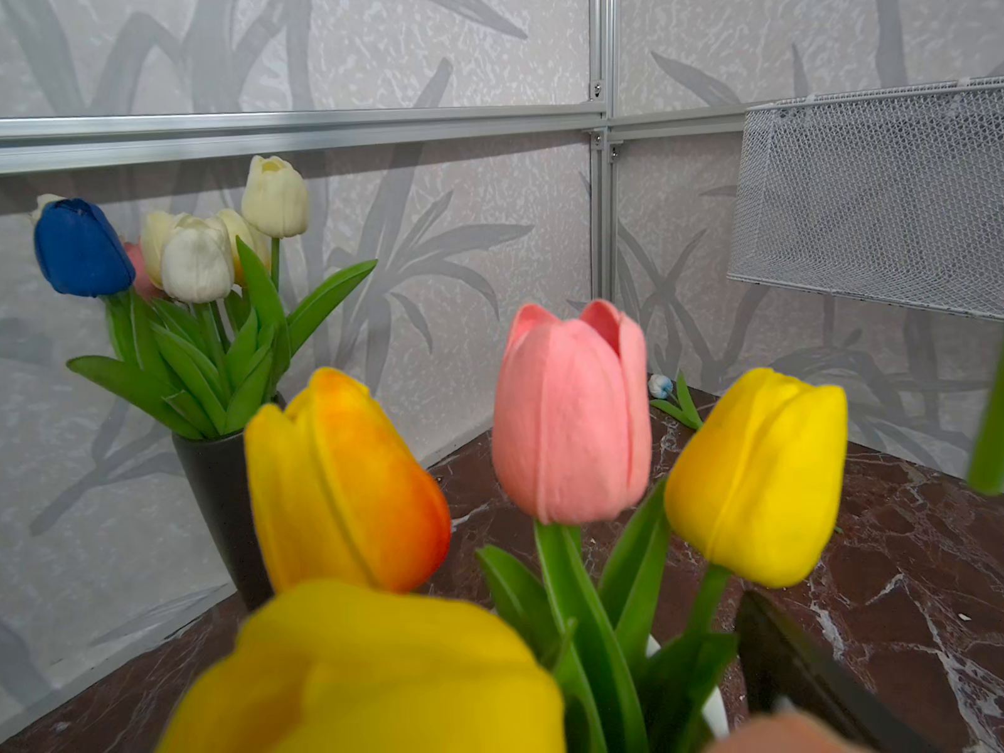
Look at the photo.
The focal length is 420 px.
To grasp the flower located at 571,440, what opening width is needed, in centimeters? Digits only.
3.1
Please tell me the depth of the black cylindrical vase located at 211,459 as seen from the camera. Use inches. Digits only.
11.1
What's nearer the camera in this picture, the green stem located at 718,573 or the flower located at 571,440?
flower
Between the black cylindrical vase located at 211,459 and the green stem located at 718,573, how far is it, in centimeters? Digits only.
31.8
